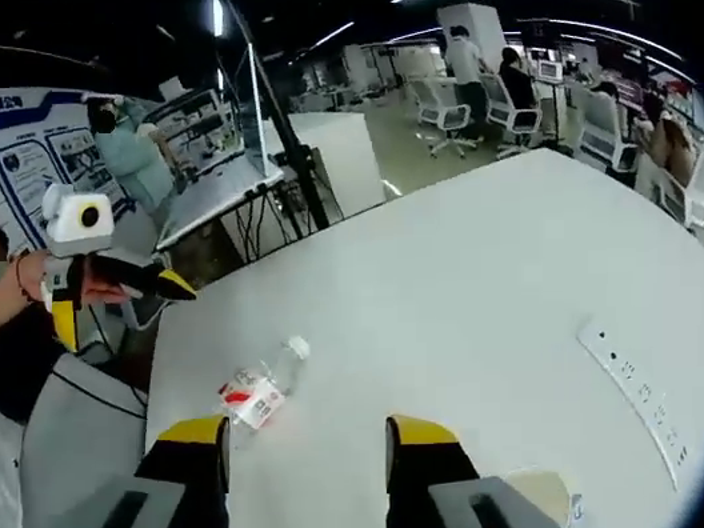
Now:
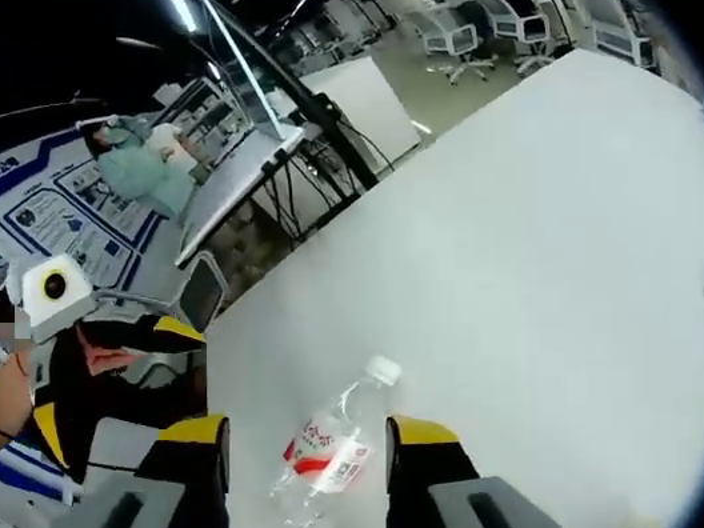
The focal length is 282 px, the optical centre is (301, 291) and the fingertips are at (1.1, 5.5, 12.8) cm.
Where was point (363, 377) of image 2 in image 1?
[283, 347]
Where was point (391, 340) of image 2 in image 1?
[312, 338]
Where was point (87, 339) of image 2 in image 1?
[92, 270]
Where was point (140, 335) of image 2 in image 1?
[142, 279]
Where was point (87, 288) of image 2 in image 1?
[111, 229]
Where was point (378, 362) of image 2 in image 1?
[295, 339]
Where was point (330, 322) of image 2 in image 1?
[266, 318]
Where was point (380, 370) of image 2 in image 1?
[296, 344]
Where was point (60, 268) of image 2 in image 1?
[98, 204]
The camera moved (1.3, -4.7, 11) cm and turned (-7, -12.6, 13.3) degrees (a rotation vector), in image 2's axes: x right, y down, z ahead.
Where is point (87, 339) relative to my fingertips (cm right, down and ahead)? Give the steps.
In image 1: (92, 270)
Lens distortion: large, but it has little effect on this depth
Without the rotation = (92, 270) rotated by (7, 12.6, -13.3) degrees = (171, 277)
Parallax in x = 171 - 87 = 84 px
Pixels from centre = 171 - 301 = -130 px
Depth = (focal length × move right - pixels from centre × move ahead) / parallax = (282 × 1.3 - (-130) × 11) / 84 = (366.6 - (-1430)) / 84 = 1796.6 / 84 = 21.4 cm
Right of the camera ≈ -21.0 cm
Down from the camera ≈ 4.7 cm
From the fingertips = (right, down, depth) - fingertips = (-21.0, 4.7, 21.4) - (1.1, 5.5, 12.8) = (-22.1, -0.8, 8.6) cm
Between the fingers? no
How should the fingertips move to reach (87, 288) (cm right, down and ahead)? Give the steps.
In image 1: (111, 229)
Lens distortion: large, but it has little effect on this depth
Without the rotation = (111, 229) rotated by (7, 12.6, -13.3) degrees = (175, 237)
Parallax in x = 175 - 87 = 88 px
Pixels from centre = 175 - 301 = -126 px
Depth = (focal length × move right - pixels from centre × move ahead) / parallax = (282 × 1.3 - (-126) × 11) / 88 = (366.6 - (-1386)) / 88 = 1752.6 / 88 = 19.9 cm
Right of the camera ≈ -19.3 cm
Down from the camera ≈ -0.2 cm
From the fingertips = (right, down, depth) - fingertips = (-19.3, -0.2, 19.9) - (1.1, 5.5, 12.8) = (-20.4, -5.7, 7.1) cm
Between the fingers? no
